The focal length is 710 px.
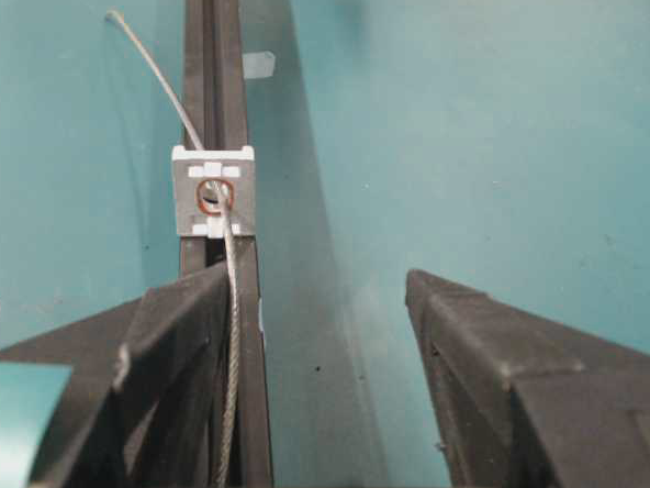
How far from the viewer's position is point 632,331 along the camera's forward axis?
222mm

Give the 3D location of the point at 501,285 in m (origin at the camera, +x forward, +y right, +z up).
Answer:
(0.227, 0.056, -0.013)

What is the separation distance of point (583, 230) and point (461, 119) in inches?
2.59

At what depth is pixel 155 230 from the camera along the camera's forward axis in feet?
0.738

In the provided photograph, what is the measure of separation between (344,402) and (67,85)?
15.9 cm

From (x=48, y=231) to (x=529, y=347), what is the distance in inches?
6.78

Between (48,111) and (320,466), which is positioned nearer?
(320,466)

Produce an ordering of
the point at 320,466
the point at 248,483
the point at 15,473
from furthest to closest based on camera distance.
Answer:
the point at 320,466
the point at 248,483
the point at 15,473

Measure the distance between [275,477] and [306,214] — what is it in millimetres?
91

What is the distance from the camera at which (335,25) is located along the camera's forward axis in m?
0.312

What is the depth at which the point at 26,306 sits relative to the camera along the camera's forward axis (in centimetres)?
20.2

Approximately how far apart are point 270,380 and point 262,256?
4.4cm

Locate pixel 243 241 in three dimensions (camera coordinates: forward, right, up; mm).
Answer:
(180, -21, 1)

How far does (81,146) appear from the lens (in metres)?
0.245

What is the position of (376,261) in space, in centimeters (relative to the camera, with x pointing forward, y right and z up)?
(22.8, 1.6, -0.5)

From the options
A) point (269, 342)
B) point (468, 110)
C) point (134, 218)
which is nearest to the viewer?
point (269, 342)

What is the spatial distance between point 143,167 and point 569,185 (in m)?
0.153

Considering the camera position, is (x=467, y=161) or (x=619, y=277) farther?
(x=467, y=161)

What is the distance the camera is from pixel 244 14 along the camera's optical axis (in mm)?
309

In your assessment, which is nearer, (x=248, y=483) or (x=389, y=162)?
(x=248, y=483)

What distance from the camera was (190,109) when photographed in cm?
21.0

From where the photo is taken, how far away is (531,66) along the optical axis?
1.019 feet

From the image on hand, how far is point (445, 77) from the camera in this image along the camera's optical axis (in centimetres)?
29.7
